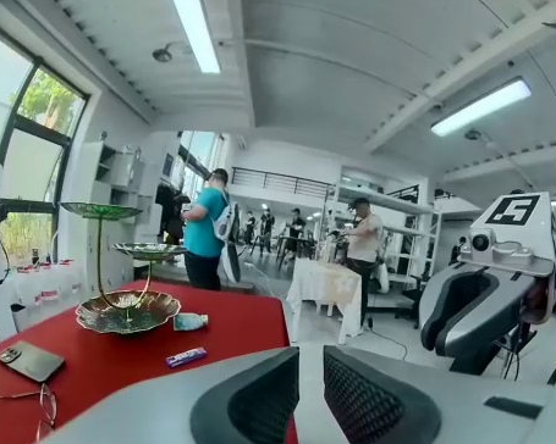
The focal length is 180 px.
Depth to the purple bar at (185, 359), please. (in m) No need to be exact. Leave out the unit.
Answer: 0.3
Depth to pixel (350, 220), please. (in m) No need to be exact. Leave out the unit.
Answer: 2.7
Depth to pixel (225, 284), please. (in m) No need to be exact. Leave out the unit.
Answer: 2.6
